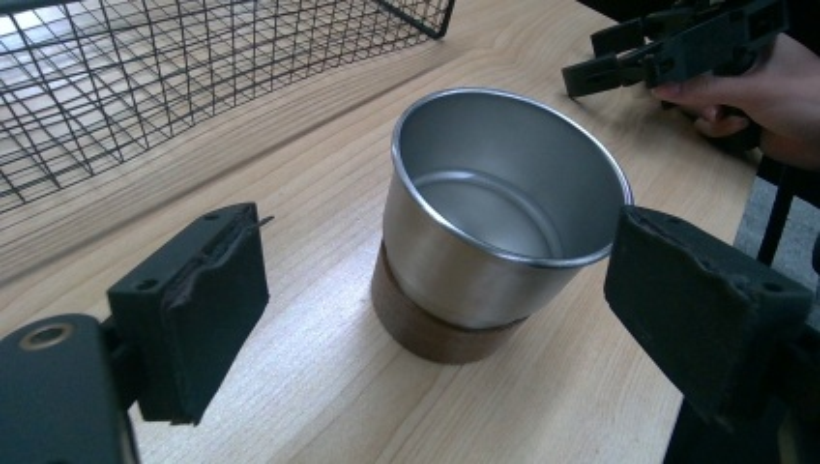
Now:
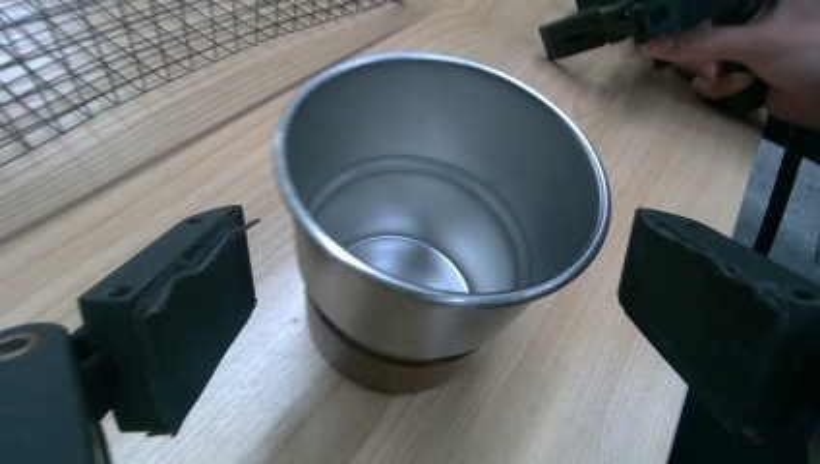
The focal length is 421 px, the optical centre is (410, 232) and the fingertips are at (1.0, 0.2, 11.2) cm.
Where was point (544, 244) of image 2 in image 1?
[577, 240]
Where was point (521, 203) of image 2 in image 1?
[556, 211]
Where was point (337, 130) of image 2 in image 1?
[419, 143]
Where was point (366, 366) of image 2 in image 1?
[430, 332]
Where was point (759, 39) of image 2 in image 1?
[752, 89]
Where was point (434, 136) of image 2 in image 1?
[488, 154]
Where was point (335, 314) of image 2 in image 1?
[420, 281]
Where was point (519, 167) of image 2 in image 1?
[557, 180]
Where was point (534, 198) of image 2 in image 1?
[569, 204]
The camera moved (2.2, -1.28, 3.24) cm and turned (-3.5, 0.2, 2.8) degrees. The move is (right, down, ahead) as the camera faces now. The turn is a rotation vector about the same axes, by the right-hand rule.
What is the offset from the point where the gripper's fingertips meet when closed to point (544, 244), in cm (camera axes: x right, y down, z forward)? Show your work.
Same point in image 1: (577, 240)
Lens distortion: small
With the camera's turn undone = (577, 240) rotated by (3.5, -0.2, -2.8) degrees = (575, 206)
Disparity in y = 206 − 244 = -38 px
Pixels from centre = 206 − 232 = -26 px
Depth = (focal length × move down − pixels from centre × move ahead) / disparity = (421 × (-1.28) − (-26) × 3.24) / (-38) = (-538.88 − (-84.24)) / (-38) = -454.64 / (-38) = 12.0 cm
Right of the camera = (x − centre x) × depth / focal length = (544 − 410) × 12.0 / 421 = 3.8 cm
Down from the camera = (y − centre y) × depth / focal length = (244 − 232) × 12.0 / 421 = 0.3 cm
Offset = (right, down, depth) − fingertips = (3.8, 0.3, 12.0) − (1.0, 0.2, 11.2) = (2.8, 0.1, 0.8) cm
If I closed now, would that point be between the fingertips? maybe
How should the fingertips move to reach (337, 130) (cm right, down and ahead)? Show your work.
Same point in image 1: (419, 143)
Lens distortion: small
With the camera's turn undone = (419, 143) rotated by (3.5, -0.2, -2.8) degrees = (413, 115)
Disparity in x = 413 − 337 = 76 px
Pixels from centre = 413 − 410 = 3 px
Depth = (focal length × move right − pixels from centre × move ahead) / disparity = (421 × 2.2 − 3 × 3.24) / 76 = (926.2 − 9.72) / 76 = 916.48 / 76 = 12.1 cm
Right of the camera = (x − centre x) × depth / focal length = (337 − 410) × 12.1 / 421 = -2.1 cm
Down from the camera = (y − centre y) × depth / focal length = (130 − 232) × 12.1 / 421 = -2.9 cm
Offset = (right, down, depth) − fingertips = (-2.1, -2.9, 12.1) − (1.0, 0.2, 11.2) = (-3.1, -3.1, 0.9) cm
If I closed now, would that point be between the fingertips? no
